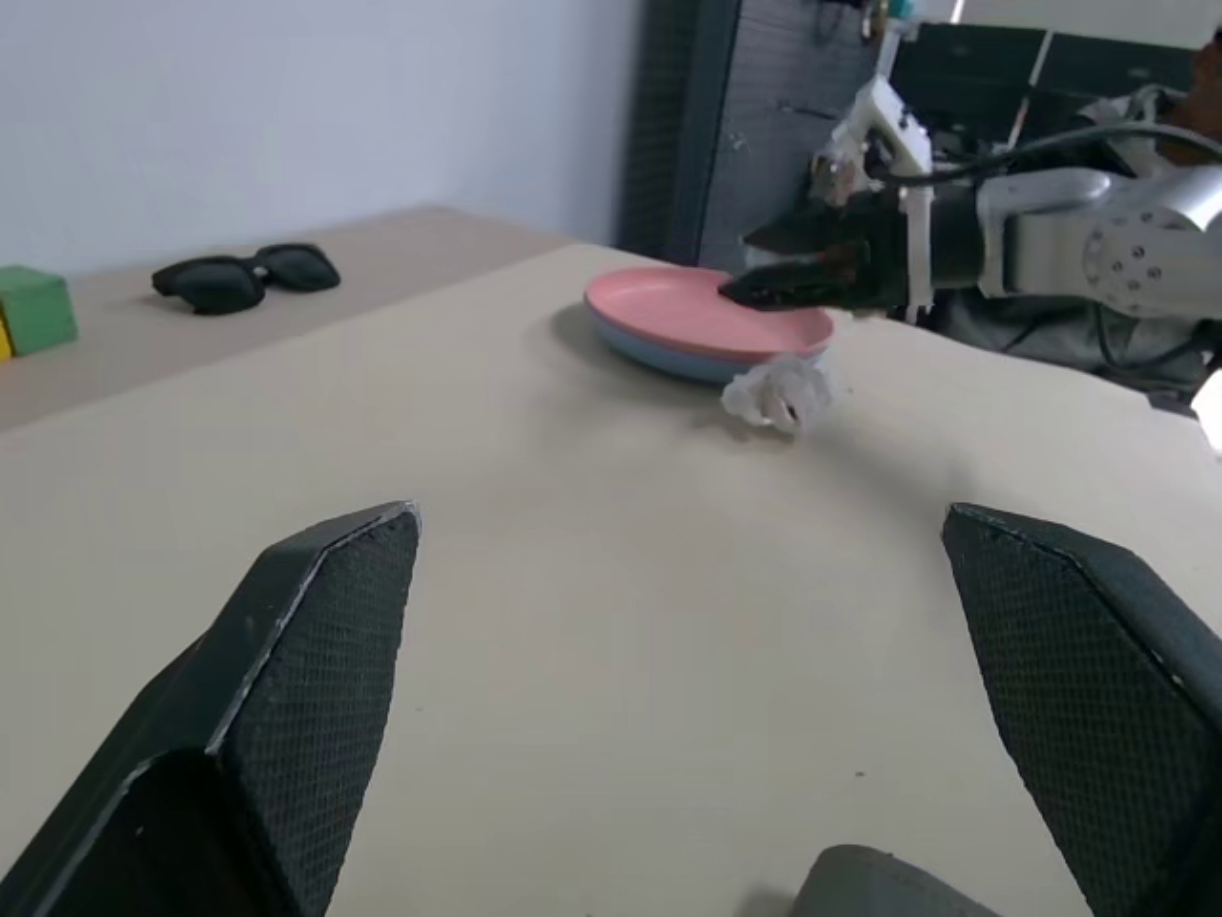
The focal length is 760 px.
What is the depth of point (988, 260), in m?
0.39
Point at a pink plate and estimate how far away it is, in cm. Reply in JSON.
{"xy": [625, 297], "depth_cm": 62.1}
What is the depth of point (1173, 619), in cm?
6.7
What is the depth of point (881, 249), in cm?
39.9
